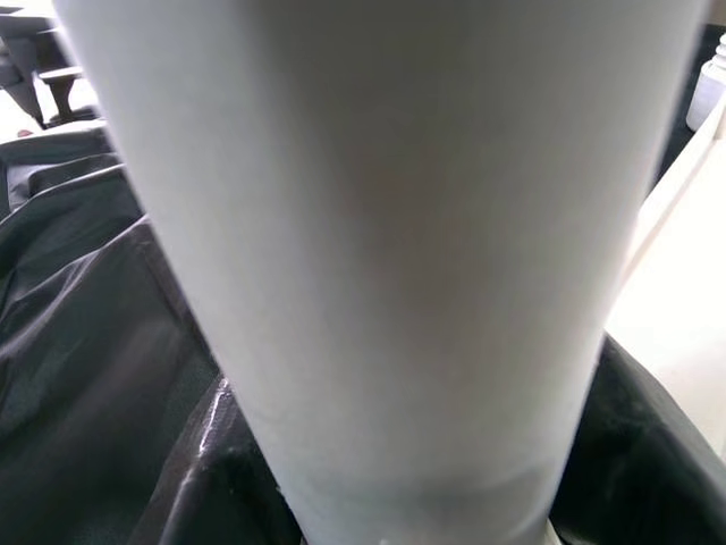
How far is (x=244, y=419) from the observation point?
62 millimetres

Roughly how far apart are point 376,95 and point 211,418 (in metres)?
0.046

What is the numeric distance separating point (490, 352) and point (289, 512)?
0.115 ft

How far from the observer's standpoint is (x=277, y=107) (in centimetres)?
4.2

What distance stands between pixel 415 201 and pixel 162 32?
27mm

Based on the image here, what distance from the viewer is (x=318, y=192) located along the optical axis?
0.045m

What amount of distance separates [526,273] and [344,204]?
2.2cm

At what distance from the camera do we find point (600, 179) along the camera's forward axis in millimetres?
48

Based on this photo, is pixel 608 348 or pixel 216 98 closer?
pixel 216 98

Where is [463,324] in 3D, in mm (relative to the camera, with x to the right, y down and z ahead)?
(11, 7, 53)

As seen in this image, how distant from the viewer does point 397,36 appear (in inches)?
1.53

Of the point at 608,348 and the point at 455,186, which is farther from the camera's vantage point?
the point at 608,348

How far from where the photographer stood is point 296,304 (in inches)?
2.08

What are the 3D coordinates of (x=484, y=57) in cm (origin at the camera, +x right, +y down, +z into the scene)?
(1.0, -1.8, 4.0)

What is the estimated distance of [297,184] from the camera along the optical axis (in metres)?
0.045

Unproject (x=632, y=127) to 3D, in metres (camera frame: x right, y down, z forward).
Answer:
(0.027, -0.014, 0.046)

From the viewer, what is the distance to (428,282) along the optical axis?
0.050m

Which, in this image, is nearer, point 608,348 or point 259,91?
point 259,91

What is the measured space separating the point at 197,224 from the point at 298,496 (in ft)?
0.121

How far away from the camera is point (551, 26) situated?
39 mm
